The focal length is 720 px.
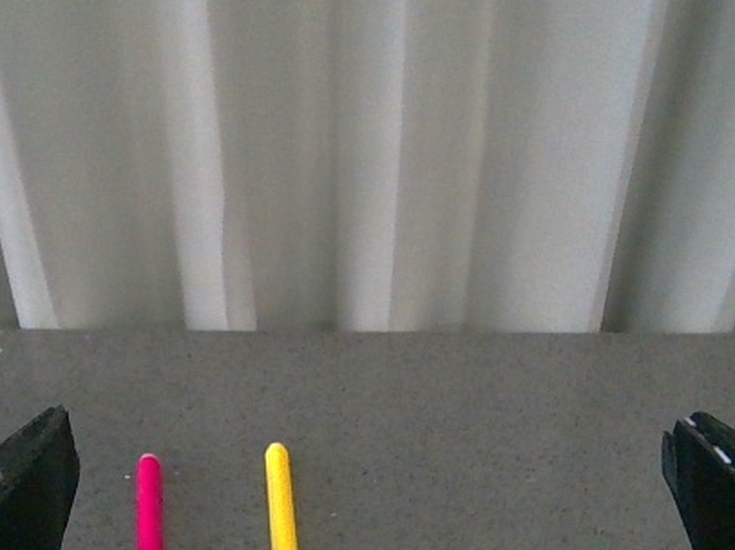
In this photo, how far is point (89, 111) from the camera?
1.873ft

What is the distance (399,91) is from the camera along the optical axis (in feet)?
1.792

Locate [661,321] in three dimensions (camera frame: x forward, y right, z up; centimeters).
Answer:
(70.5, 27.6, -4.3)

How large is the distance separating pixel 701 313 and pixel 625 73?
0.254m

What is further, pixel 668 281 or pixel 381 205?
pixel 668 281

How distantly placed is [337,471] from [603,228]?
0.997ft

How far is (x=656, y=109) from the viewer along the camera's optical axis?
0.601m

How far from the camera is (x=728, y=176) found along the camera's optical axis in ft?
2.028

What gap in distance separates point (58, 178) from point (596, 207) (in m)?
0.445

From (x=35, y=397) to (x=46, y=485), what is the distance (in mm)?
523

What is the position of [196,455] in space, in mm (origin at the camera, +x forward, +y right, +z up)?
(506, -122, -129)

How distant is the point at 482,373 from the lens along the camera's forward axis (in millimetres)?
610

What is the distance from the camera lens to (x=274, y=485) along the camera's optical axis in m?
0.471

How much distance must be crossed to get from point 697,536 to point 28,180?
22.27 inches

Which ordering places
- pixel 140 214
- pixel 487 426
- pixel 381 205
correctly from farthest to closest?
pixel 140 214
pixel 381 205
pixel 487 426

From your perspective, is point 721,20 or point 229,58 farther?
point 721,20

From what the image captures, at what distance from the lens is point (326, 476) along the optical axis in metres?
0.495

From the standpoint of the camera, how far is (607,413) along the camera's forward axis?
0.571 m

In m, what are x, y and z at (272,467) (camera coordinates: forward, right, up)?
(0.483, -0.065, -0.130)

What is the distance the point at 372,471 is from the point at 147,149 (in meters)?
0.331

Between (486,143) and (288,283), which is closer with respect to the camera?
(486,143)

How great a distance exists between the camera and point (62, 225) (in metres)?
0.593

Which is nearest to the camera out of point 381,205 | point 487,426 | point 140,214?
point 487,426
